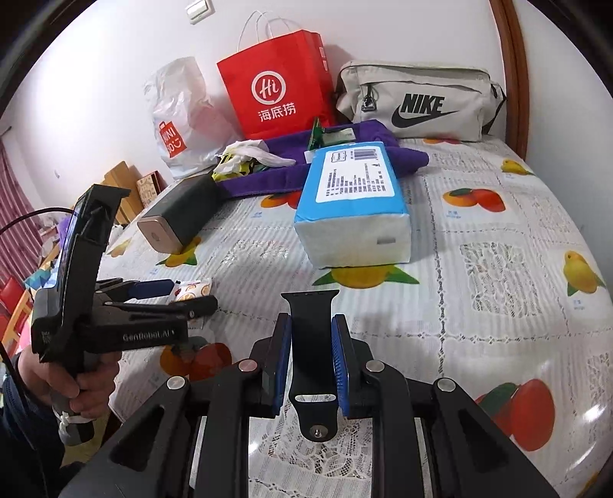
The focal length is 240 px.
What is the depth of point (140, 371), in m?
0.168
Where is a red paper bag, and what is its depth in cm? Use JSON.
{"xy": [277, 82], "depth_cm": 40.5}
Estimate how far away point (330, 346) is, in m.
0.112
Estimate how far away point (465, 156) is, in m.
0.318
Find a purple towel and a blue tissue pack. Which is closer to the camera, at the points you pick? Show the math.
Purple towel: pixel (288, 179), depth ≈ 31.9 cm
Blue tissue pack: pixel (352, 218), depth ≈ 16.8 cm
Compare the depths: 16.8 < 31.9
Answer: blue tissue pack
